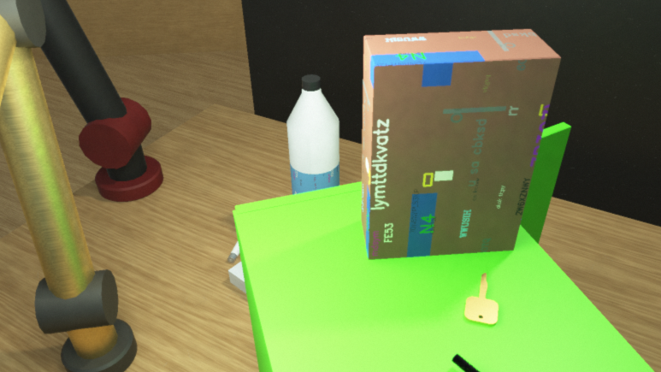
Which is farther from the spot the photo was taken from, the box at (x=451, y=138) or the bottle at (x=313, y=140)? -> The bottle
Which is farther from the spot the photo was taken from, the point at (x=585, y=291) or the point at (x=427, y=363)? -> The point at (x=585, y=291)
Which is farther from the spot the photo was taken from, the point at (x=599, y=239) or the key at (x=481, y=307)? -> The point at (x=599, y=239)
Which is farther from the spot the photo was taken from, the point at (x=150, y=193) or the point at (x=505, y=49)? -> The point at (x=150, y=193)
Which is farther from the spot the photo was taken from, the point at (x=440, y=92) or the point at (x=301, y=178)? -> The point at (x=301, y=178)
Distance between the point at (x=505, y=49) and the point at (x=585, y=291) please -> 62.7 cm
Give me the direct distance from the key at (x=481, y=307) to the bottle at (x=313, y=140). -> 48.4 cm
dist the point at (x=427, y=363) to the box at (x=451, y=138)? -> 18.1 cm
